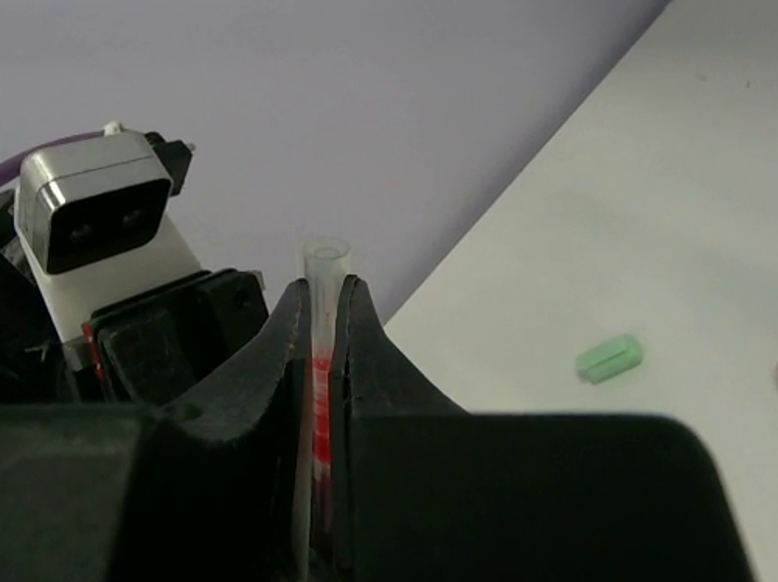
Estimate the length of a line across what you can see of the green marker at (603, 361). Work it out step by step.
Actual span ≈ 4.6 cm
Edges: (582, 373), (638, 344)
Span in the image = √((638 − 582)² + (373 − 344)²) = 63 px
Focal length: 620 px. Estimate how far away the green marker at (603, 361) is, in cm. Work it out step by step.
Distance = focal length × actual span / span in the image = 620 × 4.6 / 63 = 45.3 cm
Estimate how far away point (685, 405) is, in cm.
39.9
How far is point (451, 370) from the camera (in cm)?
57.6
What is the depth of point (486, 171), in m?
0.72
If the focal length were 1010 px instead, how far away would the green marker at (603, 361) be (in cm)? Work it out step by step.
Distance = focal length × actual span / span in the image = 1010 × 4.6 / 63 = 73.7 cm
